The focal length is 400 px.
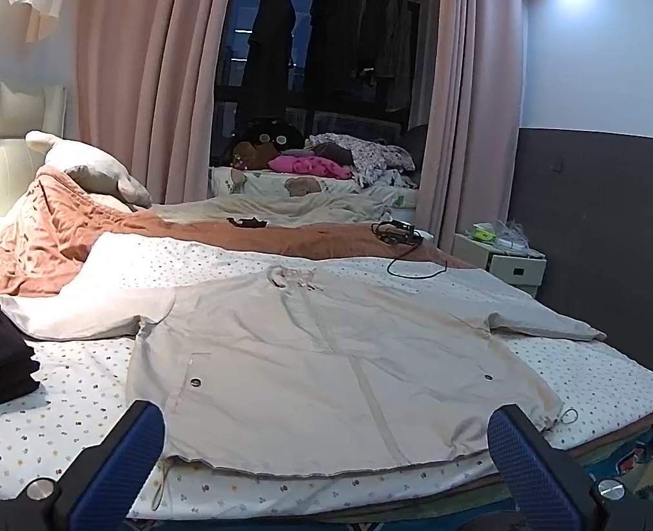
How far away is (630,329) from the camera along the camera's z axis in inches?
51.95

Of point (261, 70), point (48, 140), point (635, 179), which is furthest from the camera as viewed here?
point (261, 70)

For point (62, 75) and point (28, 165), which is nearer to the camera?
point (28, 165)

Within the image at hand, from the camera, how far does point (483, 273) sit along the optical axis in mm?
1255

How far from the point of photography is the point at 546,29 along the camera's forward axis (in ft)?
6.067

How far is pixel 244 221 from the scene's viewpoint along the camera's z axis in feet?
4.078

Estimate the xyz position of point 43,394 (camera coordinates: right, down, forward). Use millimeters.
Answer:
(-376, 164, 407)

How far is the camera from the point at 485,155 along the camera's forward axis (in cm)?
204.9

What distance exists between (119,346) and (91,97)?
1643 mm

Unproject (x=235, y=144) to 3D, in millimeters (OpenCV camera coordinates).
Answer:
(-564, -765, 2360)

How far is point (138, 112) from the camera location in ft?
5.399

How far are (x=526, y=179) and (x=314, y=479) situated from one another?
223.4cm

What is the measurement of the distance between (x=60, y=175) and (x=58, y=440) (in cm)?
97.1

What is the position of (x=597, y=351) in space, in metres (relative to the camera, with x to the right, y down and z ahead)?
(0.630, 0.187, 0.745)

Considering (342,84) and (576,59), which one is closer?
(576,59)

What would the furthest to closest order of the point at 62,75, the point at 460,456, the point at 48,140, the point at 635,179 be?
the point at 62,75 > the point at 635,179 > the point at 48,140 > the point at 460,456

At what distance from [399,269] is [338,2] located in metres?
1.938

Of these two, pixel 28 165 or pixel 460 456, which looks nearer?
pixel 460 456

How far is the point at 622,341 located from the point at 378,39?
2129 mm

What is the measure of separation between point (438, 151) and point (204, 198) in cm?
122.2

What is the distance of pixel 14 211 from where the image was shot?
105.9 cm

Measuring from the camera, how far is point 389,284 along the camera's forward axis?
3.486 feet

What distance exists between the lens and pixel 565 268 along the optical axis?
1.764 metres
